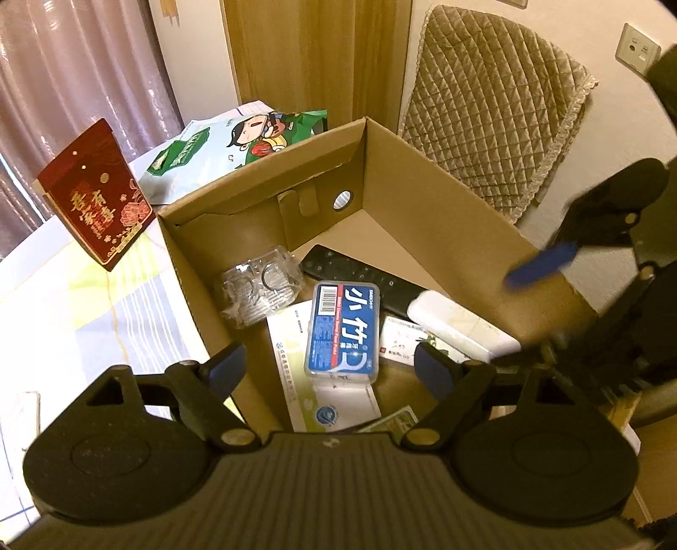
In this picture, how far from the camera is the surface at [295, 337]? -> 0.267m.
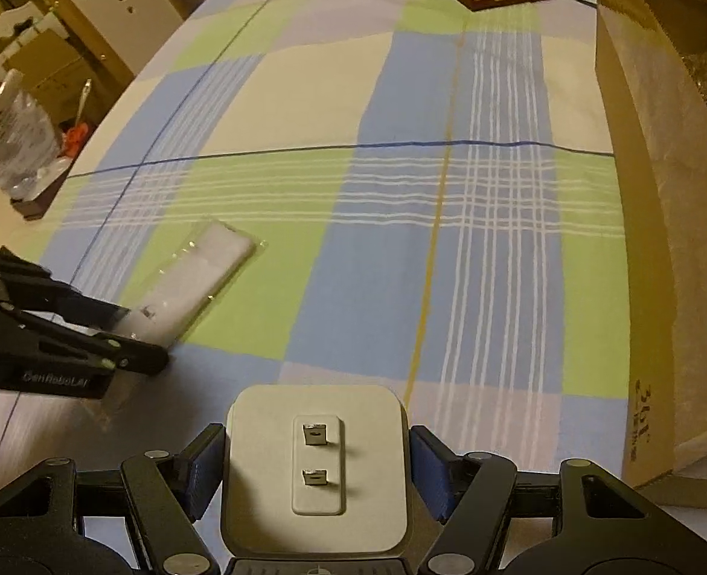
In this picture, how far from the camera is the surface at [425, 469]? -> 0.110m.
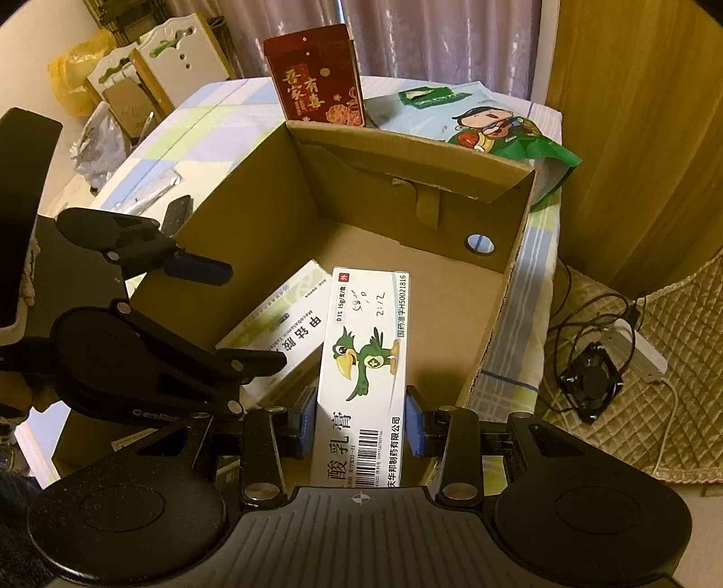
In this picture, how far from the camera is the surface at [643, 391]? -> 0.487m.
